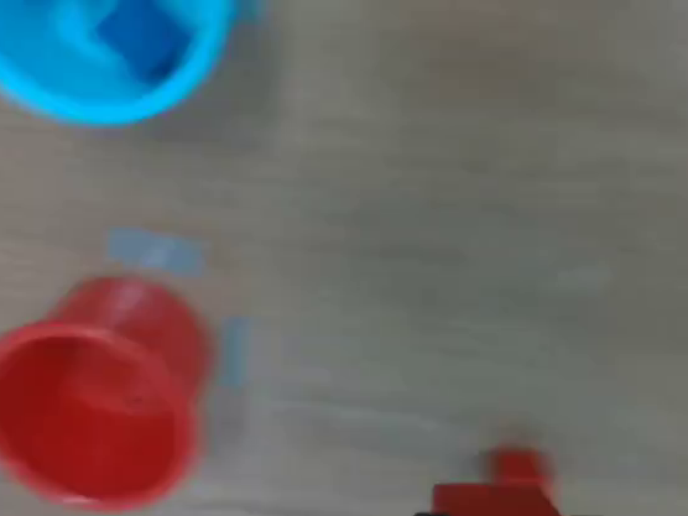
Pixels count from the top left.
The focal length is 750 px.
As seen in the frame, should the blue cup be carried up or down to reach the blue tape scrap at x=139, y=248?
Answer:
down
If we moved the blue tape scrap instead of the camera, which way sideways would it need to go to be horizontally centred in the photo?
Answer:
right
Is the blue tape scrap more than 0.03 meters wide from edge to edge? True or false?
Answer:
false
